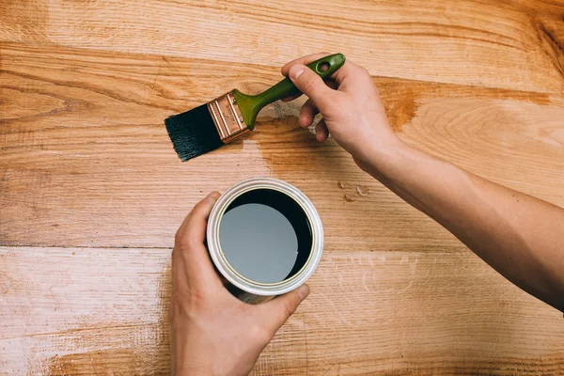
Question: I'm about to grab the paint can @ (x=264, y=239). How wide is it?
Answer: 11.1 cm

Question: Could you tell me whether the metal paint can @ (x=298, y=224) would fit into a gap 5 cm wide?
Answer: no

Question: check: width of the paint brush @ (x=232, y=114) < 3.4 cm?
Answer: no

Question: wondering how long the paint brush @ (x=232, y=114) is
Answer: 20.2 cm

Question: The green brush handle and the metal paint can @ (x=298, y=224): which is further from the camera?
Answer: the green brush handle

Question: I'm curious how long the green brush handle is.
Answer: 12.4 cm

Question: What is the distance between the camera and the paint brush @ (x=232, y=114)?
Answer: 61.3 cm

